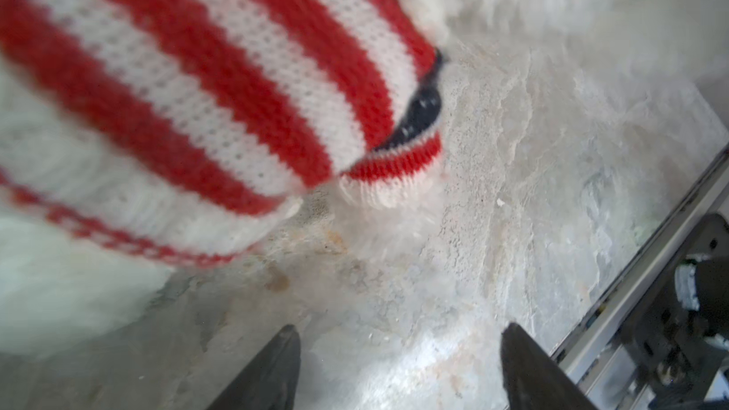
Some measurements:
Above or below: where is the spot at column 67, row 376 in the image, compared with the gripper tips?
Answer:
Below
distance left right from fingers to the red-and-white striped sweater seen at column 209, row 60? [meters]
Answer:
Left: 0.033 meters
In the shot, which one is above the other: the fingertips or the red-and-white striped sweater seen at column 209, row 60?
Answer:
The red-and-white striped sweater seen at column 209, row 60
